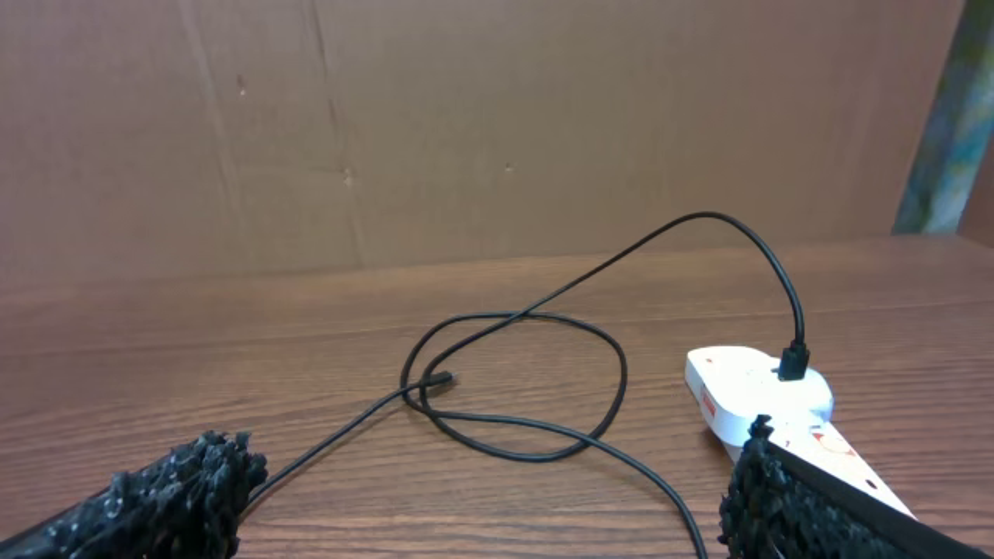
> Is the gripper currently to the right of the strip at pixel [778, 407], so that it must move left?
No
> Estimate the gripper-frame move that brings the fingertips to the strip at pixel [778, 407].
Right by 6.4 in; down by 4.5 in; forward by 6.3 in
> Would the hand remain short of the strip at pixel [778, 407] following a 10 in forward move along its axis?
No
